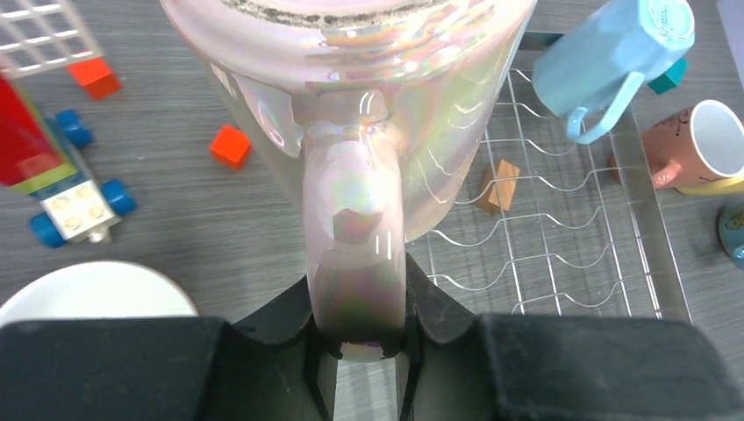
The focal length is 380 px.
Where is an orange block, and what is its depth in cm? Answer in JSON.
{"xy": [94, 76], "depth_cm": 29.2}
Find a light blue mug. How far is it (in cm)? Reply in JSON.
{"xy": [631, 39], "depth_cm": 29.6}
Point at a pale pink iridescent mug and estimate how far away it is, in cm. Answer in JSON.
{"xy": [357, 82], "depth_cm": 6.4}
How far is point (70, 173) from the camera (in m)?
0.255
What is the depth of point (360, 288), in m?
0.077
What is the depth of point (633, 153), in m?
0.389
